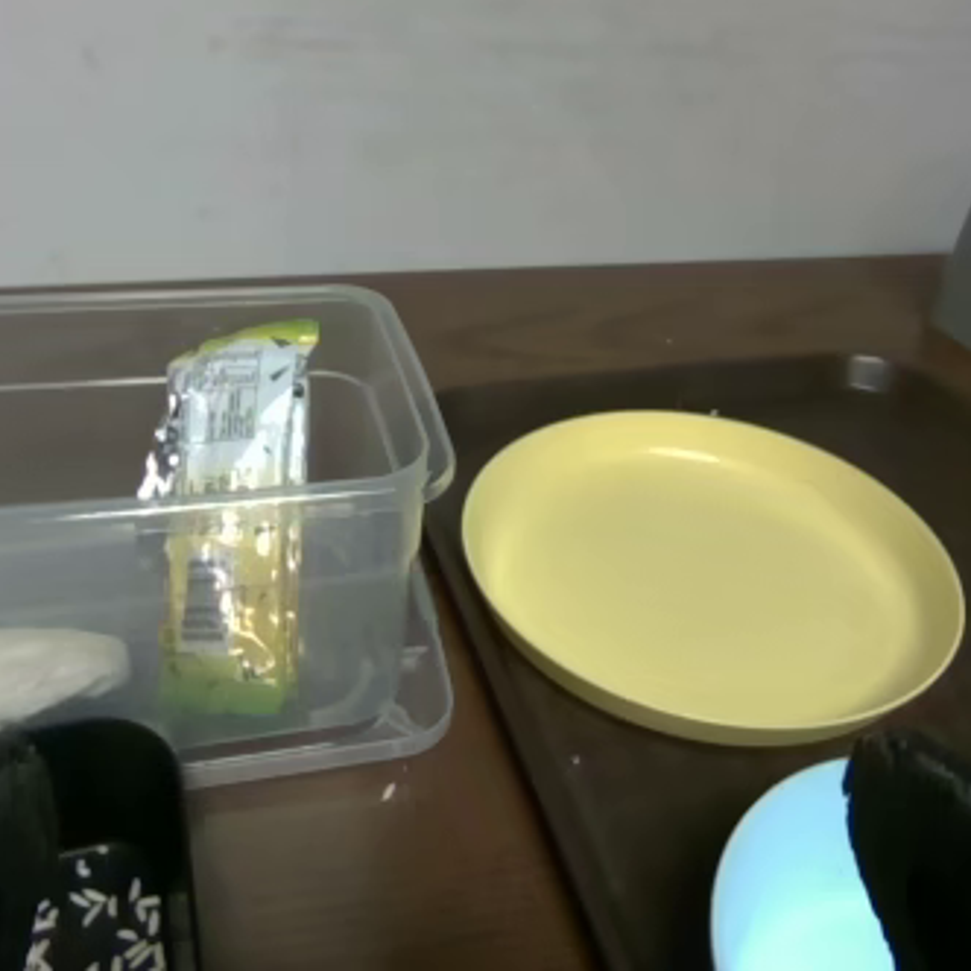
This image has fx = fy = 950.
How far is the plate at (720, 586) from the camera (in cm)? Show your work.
Real size ≈ 18.1 cm
Edge pixels: (466, 506), (953, 652)
Apparent size = √((953 − 466)² + (652 − 506)²) = 508 px
Distance from the camera = focal length × real size / apparent size = 950 × 18.1 / 508 = 33.8 cm
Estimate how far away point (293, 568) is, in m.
0.256
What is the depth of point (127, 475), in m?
0.370
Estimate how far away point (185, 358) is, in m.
0.328
